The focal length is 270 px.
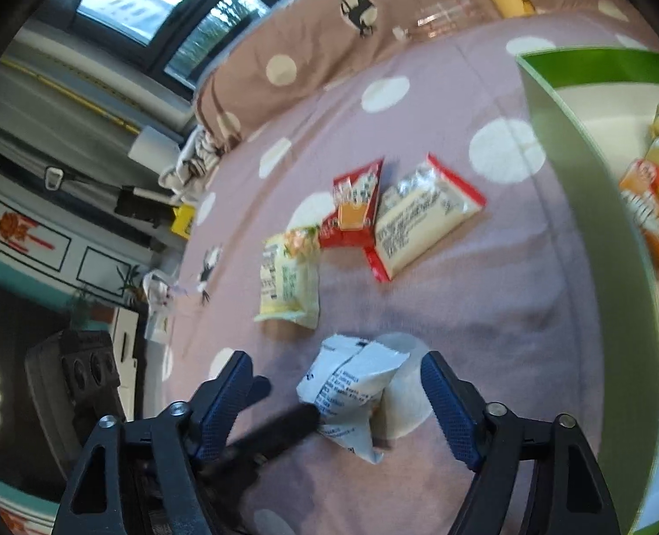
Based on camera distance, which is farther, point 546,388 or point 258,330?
point 258,330

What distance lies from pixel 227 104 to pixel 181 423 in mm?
638

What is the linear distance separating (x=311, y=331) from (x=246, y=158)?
0.385 metres

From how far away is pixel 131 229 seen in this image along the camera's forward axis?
6.599 feet

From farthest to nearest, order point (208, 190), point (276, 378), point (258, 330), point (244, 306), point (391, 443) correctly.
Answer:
point (208, 190), point (244, 306), point (258, 330), point (276, 378), point (391, 443)

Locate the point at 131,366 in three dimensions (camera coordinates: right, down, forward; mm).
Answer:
(-1507, 716, 1543)

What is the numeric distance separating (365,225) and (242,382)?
14.1cm

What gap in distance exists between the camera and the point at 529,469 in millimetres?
79

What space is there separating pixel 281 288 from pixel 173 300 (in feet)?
1.019

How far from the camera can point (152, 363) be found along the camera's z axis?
5.172 feet

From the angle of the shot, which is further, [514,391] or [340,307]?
[340,307]

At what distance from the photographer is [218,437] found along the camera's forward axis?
6.9 cm

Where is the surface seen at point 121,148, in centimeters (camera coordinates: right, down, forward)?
(-103.7, -61.2, 95.7)

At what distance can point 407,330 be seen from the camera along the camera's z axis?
0.163 metres

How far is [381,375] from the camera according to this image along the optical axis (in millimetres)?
123

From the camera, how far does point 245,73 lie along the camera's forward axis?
0.443 meters

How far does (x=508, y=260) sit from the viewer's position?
136 millimetres

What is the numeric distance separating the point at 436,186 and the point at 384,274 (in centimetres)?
7.4

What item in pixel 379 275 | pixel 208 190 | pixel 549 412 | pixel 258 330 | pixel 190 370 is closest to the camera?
pixel 549 412

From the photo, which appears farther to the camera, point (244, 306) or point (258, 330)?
point (244, 306)

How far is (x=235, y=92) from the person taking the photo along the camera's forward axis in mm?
479

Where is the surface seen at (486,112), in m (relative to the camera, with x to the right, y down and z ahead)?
(0.136, -0.139, 0.181)

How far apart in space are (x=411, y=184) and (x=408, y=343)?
0.116 m
